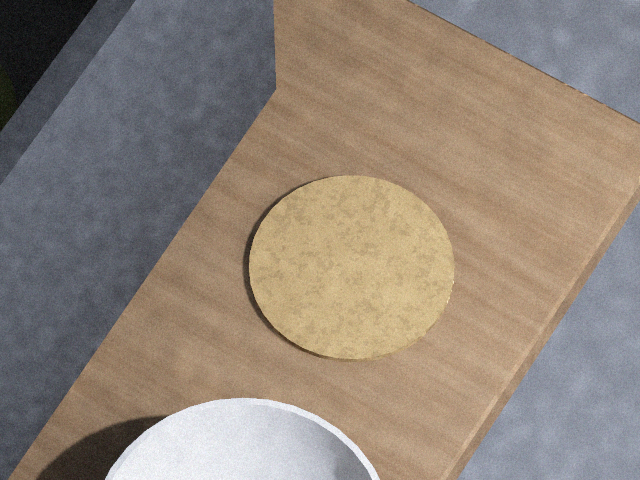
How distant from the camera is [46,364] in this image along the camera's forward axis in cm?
112.1

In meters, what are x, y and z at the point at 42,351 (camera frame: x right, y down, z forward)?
(-0.123, 0.049, 1.108)

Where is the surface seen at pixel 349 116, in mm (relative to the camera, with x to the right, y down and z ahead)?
(15, -61, 1237)

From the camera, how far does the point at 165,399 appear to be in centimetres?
116.7

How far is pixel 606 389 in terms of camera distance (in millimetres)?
1988

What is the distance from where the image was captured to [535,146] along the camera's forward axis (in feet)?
4.03

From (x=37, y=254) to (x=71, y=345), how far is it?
10.7 cm

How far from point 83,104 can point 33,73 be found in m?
0.24

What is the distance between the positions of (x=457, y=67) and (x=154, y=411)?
23.7 centimetres

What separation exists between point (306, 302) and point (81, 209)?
0.519ft

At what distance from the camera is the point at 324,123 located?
48.62 inches

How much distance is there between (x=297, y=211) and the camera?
3.962 feet

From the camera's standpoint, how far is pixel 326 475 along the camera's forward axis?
112.7 centimetres

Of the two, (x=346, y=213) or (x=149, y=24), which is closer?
(x=149, y=24)

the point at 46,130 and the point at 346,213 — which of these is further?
the point at 346,213

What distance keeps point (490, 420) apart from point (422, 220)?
0.338 feet

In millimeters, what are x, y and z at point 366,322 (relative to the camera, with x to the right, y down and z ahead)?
(22, 39, 1180)

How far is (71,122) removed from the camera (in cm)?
100.7

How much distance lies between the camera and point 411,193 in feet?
3.98

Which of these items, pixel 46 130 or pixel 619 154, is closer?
pixel 46 130

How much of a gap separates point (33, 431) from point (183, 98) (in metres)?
0.17
